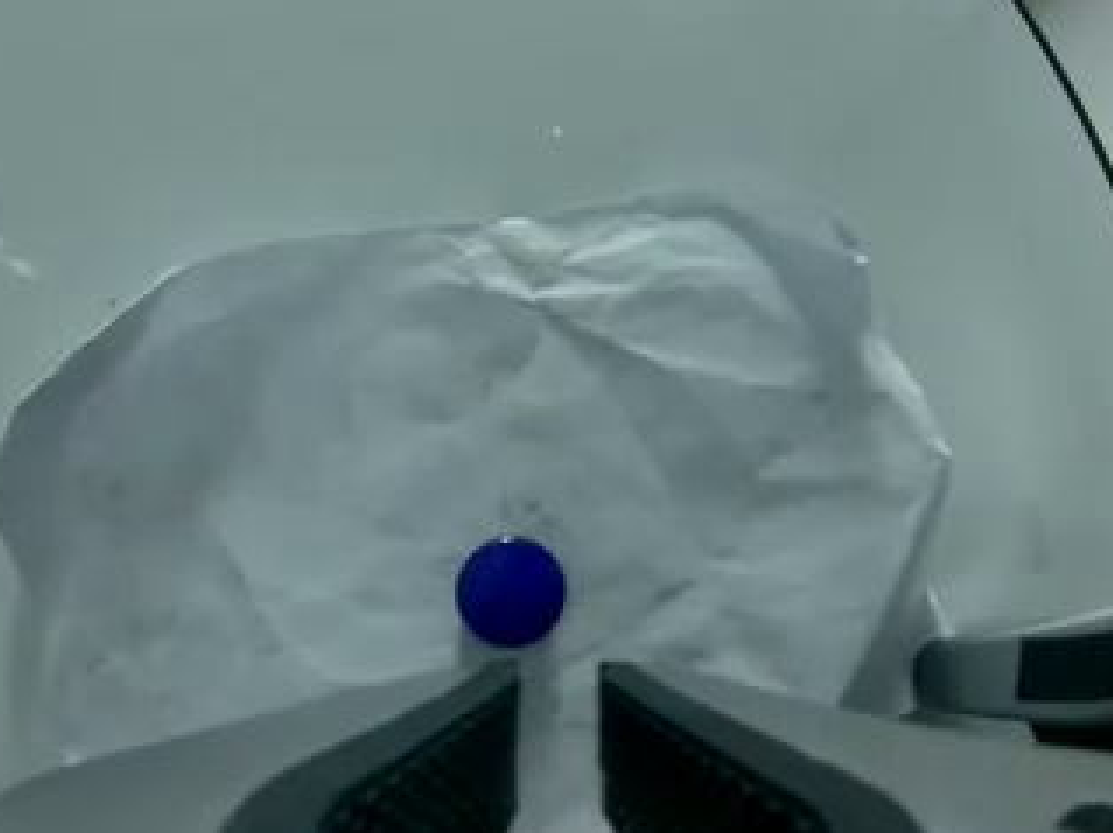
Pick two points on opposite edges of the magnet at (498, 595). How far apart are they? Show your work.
Real size ≈ 2.9 cm
Opposite edges: (456, 595), (565, 595)
Size in pixels = 565 − 456 = 109 px
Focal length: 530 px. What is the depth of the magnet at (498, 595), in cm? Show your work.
Depth = focal length × real size / size in pixels = 530 × 2.9 / 109 = 14.1 cm
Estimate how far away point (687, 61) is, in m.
0.204
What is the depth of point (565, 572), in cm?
14.6
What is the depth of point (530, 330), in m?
0.159
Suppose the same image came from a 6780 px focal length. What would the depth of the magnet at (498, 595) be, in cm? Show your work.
Depth = focal length × real size / size in pixels = 6780 × 2.9 / 109 = 180.4 cm
